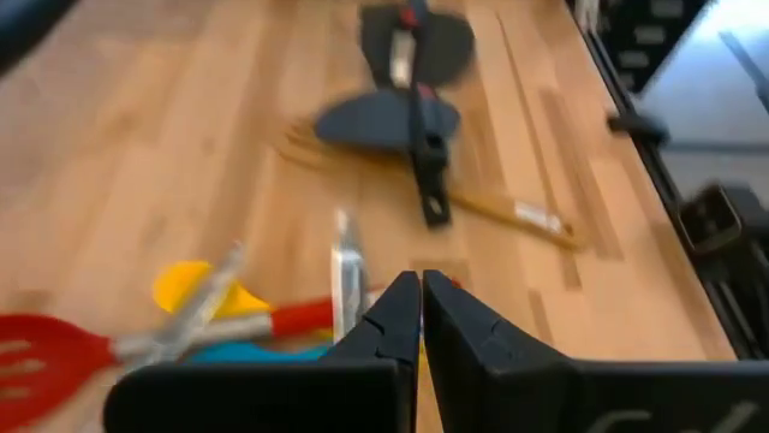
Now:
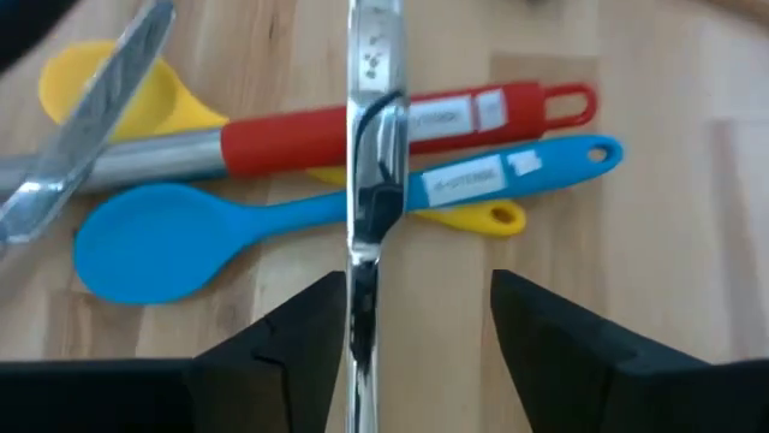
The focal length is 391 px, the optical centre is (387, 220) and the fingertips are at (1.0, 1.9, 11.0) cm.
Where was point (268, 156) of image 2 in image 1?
[296, 326]
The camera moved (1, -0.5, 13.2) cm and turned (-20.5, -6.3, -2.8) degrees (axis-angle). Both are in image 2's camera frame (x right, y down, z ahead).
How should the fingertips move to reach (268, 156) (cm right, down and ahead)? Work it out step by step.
Match in image 1: (296, 326)
Lens distortion: small
Without the rotation = (296, 326) rotated by (20.5, 6.3, 2.8) degrees = (341, 179)
Parallax in x = 341 - 268 = 73 px
Pixels from centre = 341 - 387 = -46 px
Depth = (focal length * move right - pixels from centre * move ahead) / parallax = (391 * 1 - (-46) * 13.2) / 73 = (391 - (-607.2)) / 73 = 998.2 / 73 = 13.7 cm
Right of the camera = (x - centre x) * depth / focal length = (268 - 387) * 13.7 / 391 = -4.2 cm
Down from the camera = (y - centre y) * depth / focal length = (156 - 220) * 13.7 / 391 = -2.2 cm
From the fingertips = (right, down, depth) - fingertips = (-4.2, -2.2, 13.7) - (1.0, 1.9, 11.0) = (-5.2, -4.1, 2.7) cm
Would the fingertips close on that exact spot? no
